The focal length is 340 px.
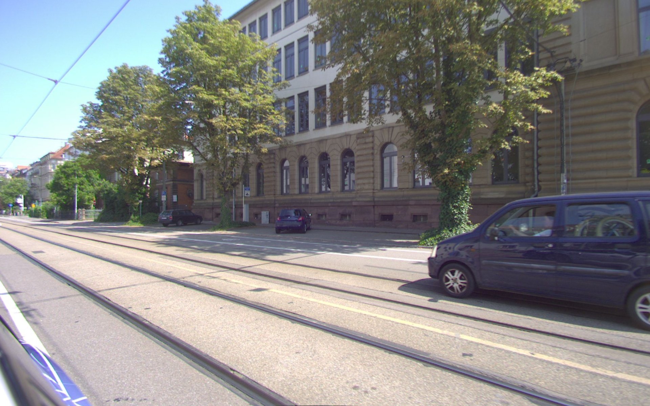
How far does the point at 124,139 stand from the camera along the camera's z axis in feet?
98.1

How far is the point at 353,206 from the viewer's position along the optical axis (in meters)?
23.1

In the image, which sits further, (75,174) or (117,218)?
(75,174)

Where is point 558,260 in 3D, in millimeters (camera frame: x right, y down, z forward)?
(3187, 755, 4510)

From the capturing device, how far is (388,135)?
21279 millimetres

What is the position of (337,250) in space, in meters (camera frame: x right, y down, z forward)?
(0.57, 1.55, 11.03)

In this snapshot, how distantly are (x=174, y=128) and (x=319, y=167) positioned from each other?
10371mm

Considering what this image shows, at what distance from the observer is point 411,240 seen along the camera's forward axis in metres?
14.0

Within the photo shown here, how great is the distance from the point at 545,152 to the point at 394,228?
836cm

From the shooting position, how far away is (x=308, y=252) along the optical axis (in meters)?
10.6

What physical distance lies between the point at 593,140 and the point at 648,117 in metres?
1.89

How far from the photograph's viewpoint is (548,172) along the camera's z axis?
50.4ft

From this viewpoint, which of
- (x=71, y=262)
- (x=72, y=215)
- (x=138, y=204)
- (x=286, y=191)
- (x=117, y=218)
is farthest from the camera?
(x=72, y=215)

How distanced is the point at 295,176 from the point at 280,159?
98.7 inches

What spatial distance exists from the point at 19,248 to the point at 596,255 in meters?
16.9

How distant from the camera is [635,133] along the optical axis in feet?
44.0

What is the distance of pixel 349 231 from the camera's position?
64.9 feet

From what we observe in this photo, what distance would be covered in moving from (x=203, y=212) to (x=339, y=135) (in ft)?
68.7

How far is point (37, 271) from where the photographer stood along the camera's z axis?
7598mm

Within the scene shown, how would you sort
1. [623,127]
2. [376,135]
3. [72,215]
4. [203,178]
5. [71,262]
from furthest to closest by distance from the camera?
[72,215], [203,178], [376,135], [623,127], [71,262]

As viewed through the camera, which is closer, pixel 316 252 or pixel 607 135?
pixel 316 252

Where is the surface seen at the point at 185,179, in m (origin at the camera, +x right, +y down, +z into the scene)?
(-18.03, -2.94, 45.11)

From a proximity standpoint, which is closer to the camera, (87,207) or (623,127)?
(623,127)
